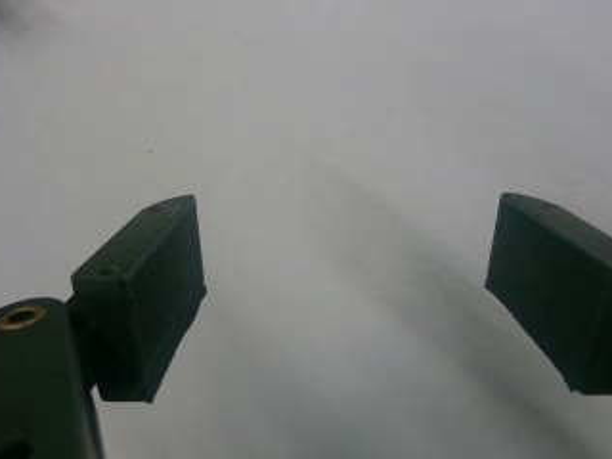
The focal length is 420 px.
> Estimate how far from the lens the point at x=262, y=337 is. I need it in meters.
Approximately 0.14m.
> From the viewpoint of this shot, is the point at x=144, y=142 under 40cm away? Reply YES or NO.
YES.
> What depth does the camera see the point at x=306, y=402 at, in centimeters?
Approximately 13cm.
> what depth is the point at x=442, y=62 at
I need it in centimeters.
Approximately 16cm.
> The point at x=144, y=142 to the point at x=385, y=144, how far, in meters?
Approximately 0.12m.
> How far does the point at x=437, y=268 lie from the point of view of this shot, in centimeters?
Approximately 13cm.
